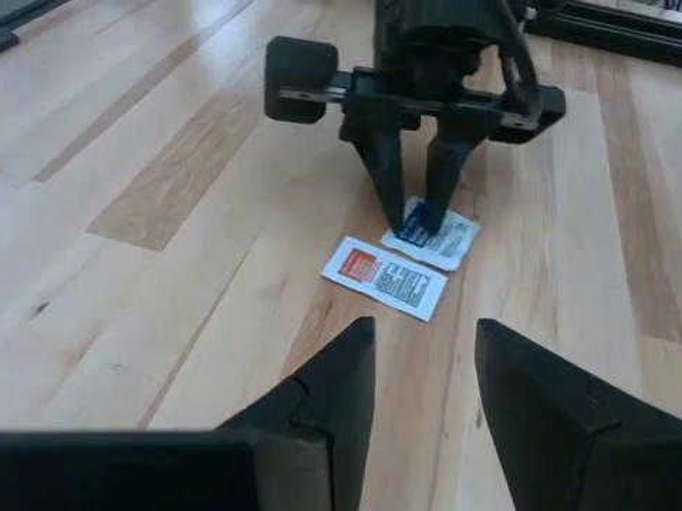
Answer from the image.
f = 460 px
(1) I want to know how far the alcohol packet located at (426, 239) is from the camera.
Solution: In this image, the depth of the alcohol packet located at (426, 239) is roughly 27.7 cm.
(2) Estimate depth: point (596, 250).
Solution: The distance between the lens and point (596, 250) is 27.9 cm.
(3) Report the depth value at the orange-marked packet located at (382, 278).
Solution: The orange-marked packet located at (382, 278) sits 25.6 cm from the camera.
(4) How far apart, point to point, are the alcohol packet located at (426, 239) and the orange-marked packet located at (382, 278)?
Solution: The distance from the alcohol packet located at (426, 239) to the orange-marked packet located at (382, 278) is 4.3 cm.
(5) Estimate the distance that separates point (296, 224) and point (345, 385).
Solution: distance from point (296, 224) to point (345, 385) is roughly 21.4 cm
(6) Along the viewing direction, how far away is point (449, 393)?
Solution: The depth of point (449, 393) is 21.3 cm.
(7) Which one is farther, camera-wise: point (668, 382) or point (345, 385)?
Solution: Of point (668, 382) and point (345, 385), the one farther from the camera is point (668, 382).
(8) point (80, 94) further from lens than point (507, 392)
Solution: Yep
